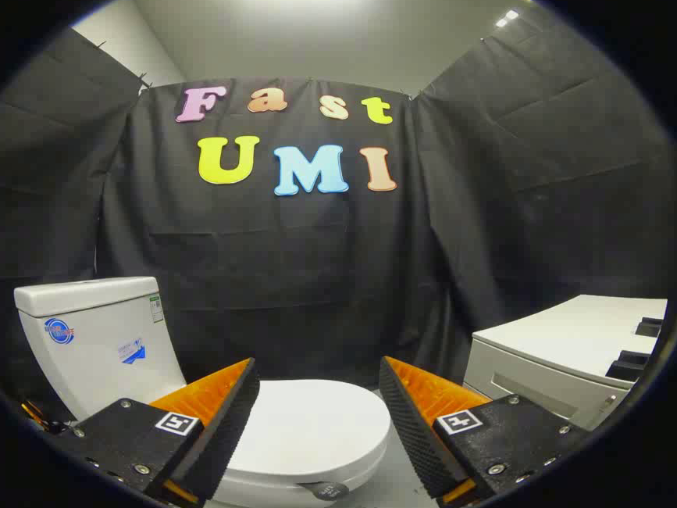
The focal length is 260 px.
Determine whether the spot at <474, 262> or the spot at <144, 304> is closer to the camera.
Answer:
The spot at <144, 304>, I think.
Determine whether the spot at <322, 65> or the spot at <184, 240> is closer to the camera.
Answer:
The spot at <184, 240>, I think.
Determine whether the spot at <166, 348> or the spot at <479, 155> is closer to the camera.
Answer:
The spot at <166, 348>, I think.
